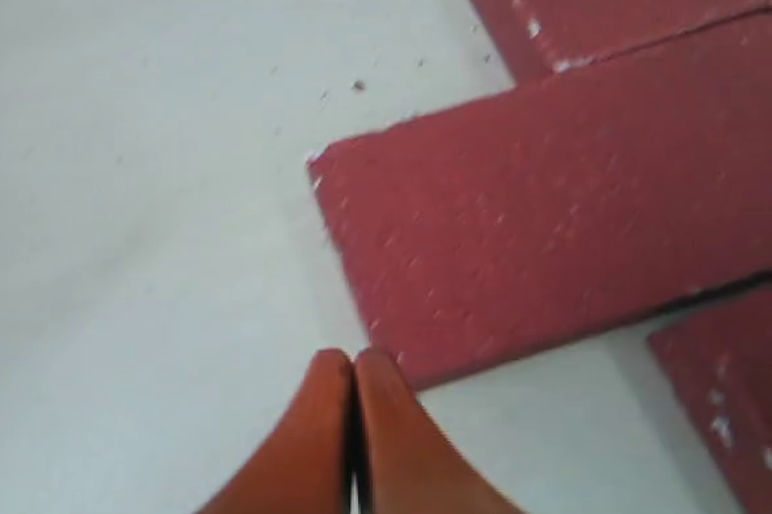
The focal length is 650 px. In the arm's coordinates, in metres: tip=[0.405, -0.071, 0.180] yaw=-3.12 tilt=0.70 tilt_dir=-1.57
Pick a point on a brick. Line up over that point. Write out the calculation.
Brick: at (511, 224)
Where the gripper would land: (343, 437)
Gap right in the picture ≈ 0.073 m
Gap up in the picture ≈ 0.087 m
Picture right, in the arm's axes = (cos(yaw), sin(yaw)) = (cos(-3.12), sin(-3.12)) = (-1.000, -0.022)
Picture up, in the arm's axes = (-sin(yaw), cos(yaw)) = (0.022, -1.000)
Move = gap right × picture right + gap up × picture up = 0.073 × (-1.000, -0.022) + 0.087 × (0.022, -1.000) = (-0.071, -0.089) m
New position = tip + move = (0.405, -0.071) + (-0.071, -0.089) = (0.334, -0.160) m
Length of the move = √((-0.071)² + (-0.089)²) = 0.114 m
Lined up before moving (within 0.02 m)? 0.114 ≥ 0.02, so no
